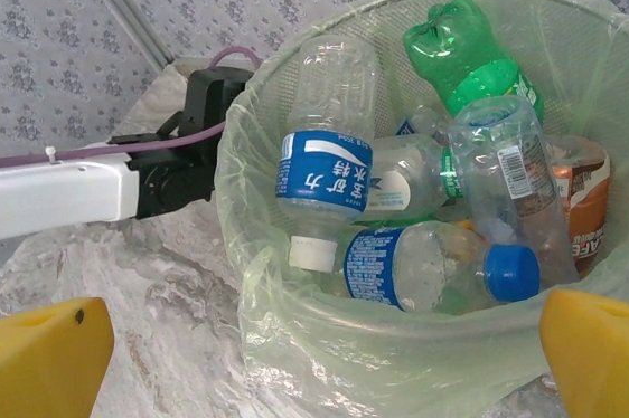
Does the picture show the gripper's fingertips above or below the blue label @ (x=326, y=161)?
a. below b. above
a
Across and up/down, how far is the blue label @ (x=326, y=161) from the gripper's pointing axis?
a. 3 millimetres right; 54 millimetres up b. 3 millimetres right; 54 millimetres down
b
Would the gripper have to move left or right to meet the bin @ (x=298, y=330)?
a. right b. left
b
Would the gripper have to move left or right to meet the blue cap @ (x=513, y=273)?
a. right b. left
a
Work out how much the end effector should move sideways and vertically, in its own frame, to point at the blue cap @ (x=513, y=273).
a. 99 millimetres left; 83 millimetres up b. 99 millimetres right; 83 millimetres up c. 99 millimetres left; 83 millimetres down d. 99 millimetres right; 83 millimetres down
d
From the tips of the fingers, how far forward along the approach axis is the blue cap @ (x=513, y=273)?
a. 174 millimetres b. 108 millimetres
b
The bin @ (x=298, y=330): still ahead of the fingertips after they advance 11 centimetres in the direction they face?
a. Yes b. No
b
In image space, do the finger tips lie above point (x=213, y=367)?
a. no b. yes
b
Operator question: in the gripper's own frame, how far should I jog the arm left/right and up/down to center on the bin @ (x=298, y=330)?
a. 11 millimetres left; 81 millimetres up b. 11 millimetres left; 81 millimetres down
b
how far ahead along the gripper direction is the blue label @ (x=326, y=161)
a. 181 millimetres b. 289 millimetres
a
